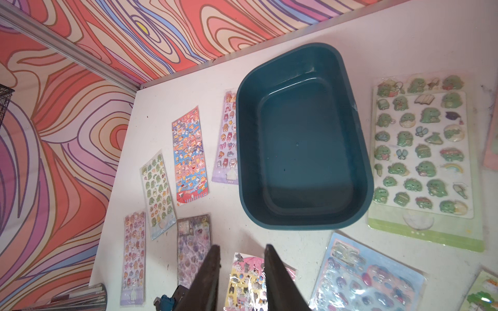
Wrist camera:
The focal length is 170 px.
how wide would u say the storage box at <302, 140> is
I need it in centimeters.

Around 17.4 centimeters, I'd say.

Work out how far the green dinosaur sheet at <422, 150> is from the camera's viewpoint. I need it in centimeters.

Depth: 22.2 centimeters.

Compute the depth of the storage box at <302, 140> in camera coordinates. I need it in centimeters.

Depth: 30.3 centimeters.

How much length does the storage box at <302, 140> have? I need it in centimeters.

That's around 26.0 centimeters.

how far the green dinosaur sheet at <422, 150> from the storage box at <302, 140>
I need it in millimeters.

151 millimeters or so.

